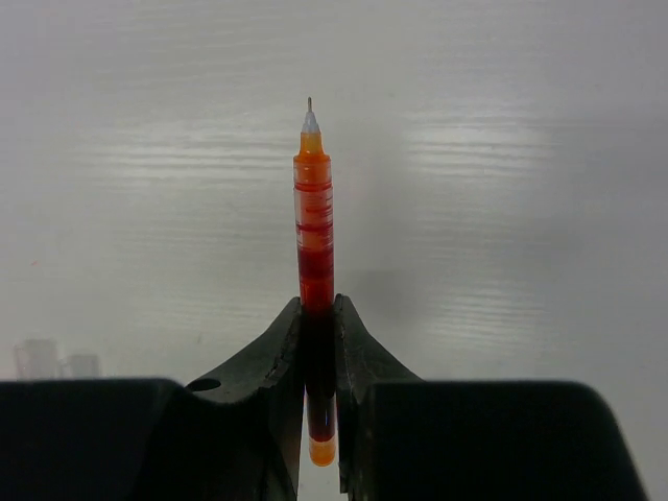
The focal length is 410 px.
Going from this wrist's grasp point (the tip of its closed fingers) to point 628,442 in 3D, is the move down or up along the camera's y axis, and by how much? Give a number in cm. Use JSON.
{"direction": "down", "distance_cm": 6.9}

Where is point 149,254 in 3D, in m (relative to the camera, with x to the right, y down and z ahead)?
(-0.085, 0.000, 0.188)

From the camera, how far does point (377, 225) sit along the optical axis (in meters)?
0.18

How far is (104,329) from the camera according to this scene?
0.20 meters

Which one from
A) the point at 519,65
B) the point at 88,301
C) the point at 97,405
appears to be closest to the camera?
the point at 97,405

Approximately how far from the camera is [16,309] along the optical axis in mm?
199

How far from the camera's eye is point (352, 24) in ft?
0.53

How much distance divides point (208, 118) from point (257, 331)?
0.318ft

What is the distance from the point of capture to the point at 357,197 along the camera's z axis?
0.18 meters

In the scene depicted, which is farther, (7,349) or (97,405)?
(7,349)

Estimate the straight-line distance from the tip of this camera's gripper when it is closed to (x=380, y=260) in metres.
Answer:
0.04

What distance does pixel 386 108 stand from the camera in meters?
0.17

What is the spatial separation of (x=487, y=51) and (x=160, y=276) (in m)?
0.17

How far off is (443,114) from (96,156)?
0.15 metres

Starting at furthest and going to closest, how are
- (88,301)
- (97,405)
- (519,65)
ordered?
(88,301) > (519,65) > (97,405)

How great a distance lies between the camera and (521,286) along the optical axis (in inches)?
7.03

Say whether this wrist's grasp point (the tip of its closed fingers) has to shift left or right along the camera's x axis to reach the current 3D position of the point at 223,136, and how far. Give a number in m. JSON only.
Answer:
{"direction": "left", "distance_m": 0.042}

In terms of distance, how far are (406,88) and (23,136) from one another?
169 millimetres

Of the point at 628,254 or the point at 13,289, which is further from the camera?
the point at 13,289

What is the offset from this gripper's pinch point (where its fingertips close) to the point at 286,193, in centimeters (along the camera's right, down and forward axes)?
(-1.6, -4.5, 2.9)

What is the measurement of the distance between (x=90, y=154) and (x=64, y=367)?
0.351 feet

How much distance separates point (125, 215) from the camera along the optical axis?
0.609 ft

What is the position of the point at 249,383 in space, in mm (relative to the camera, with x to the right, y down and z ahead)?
(-15, 23, 74)

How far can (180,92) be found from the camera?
0.17 meters

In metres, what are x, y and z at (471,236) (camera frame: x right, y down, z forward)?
(0.058, -0.007, 0.176)

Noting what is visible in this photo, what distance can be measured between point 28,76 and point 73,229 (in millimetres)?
67
